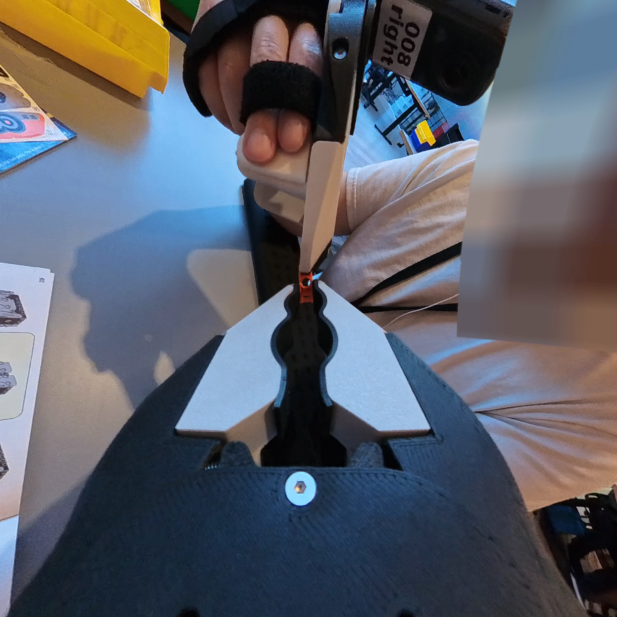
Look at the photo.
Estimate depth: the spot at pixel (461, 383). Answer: approx. 29.3 cm
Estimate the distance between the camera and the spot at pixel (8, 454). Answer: approx. 17.2 cm
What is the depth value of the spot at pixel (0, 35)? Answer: approx. 27.6 cm
